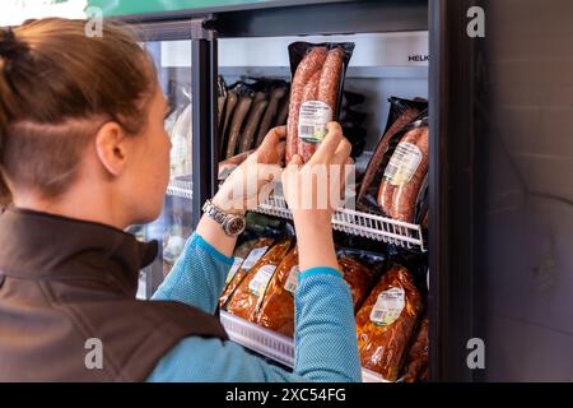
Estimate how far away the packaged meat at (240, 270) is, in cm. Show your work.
Edge pixels: (270, 238), (219, 307)
True size ≈ 23.8 cm
Size in the image = √((270 − 219)² + (307 − 238)²) = 86 px
Focal length ≈ 720 px
Depth = focal length × true size / size in the image = 720 × 23.8 / 86 = 199.3 cm
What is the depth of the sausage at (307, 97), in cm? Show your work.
Edge pixels: (310, 77), (305, 161)
True size ≈ 18.8 cm
Size in the image = √((310 − 305)² + (161 − 77)²) = 84 px
Depth = focal length × true size / size in the image = 720 × 18.8 / 84 = 161.1 cm
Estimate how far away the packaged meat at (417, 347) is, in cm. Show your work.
Edge pixels: (424, 317), (421, 380)
True size ≈ 13.3 cm
Size in the image = √((424 − 421)² + (380 − 317)²) = 63 px
Depth = focal length × true size / size in the image = 720 × 13.3 / 63 = 152.0 cm
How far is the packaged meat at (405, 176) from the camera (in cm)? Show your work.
Edge pixels: (424, 118), (395, 219)
True size ≈ 20.9 cm
Size in the image = √((424 − 395)² + (219 − 118)²) = 105 px
Depth = focal length × true size / size in the image = 720 × 20.9 / 105 = 143.3 cm
